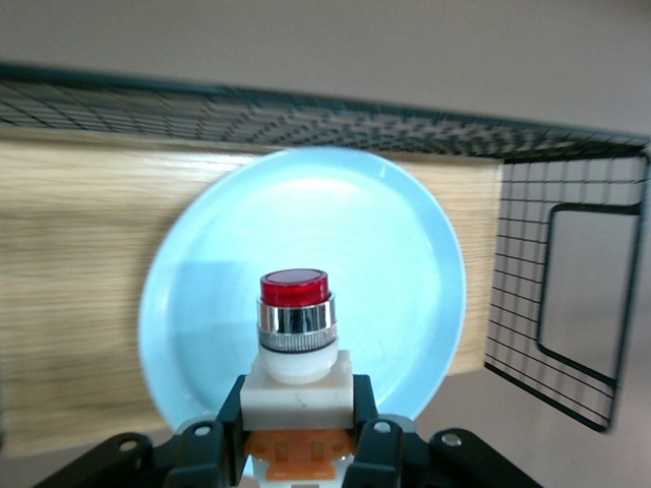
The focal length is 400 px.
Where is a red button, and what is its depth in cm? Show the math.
Position in the image: (299, 287)
Edge pixels: (262, 291), (327, 285)
Size in pixels = √((327 − 262)² + (291 − 285)²) = 65 px
Real size ≈ 2.2 cm
Distance from the camera = focal length × real size / size in pixels = 400 × 2.2 / 65 = 13.5 cm
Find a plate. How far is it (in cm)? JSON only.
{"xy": [336, 210], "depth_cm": 25.6}
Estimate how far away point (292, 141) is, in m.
0.237
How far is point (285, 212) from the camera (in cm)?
24.6
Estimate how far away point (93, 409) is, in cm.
23.2
